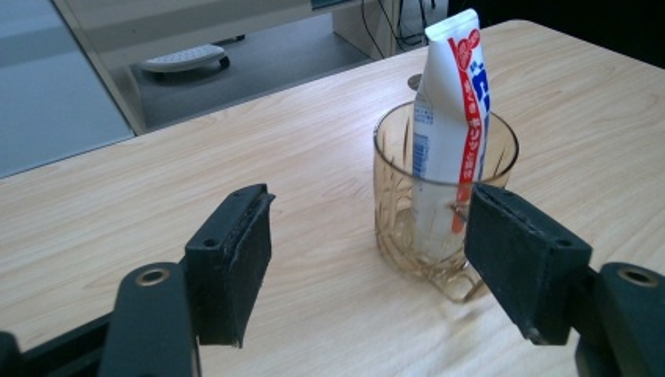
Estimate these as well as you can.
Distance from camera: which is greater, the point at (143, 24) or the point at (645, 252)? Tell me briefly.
The point at (143, 24) is the more distant one.

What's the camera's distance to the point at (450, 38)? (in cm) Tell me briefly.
Close to 15.2 cm.

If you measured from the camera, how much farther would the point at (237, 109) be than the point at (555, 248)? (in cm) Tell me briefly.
34.1 cm more distance.

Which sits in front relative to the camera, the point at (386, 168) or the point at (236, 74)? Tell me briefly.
The point at (386, 168) is closer to the camera.

